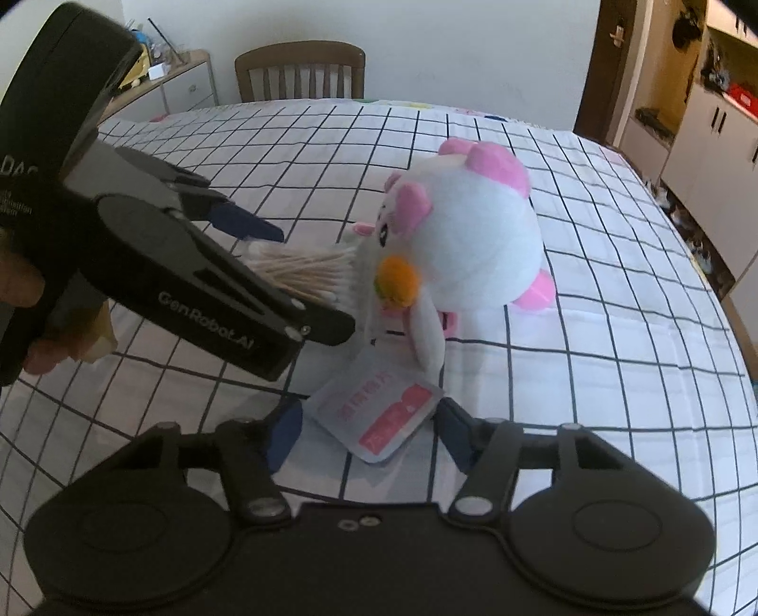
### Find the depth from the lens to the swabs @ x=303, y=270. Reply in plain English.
In this image, the depth of the swabs @ x=303, y=270 is roughly 19.4 cm.

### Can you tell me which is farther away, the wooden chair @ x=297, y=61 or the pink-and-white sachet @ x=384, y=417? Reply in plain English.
Of the wooden chair @ x=297, y=61 and the pink-and-white sachet @ x=384, y=417, the more distant from the viewpoint is the wooden chair.

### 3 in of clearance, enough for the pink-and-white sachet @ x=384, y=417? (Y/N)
Y

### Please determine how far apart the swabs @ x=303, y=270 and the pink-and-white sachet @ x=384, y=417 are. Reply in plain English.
From the swabs @ x=303, y=270 to the pink-and-white sachet @ x=384, y=417 it is 9.3 cm.

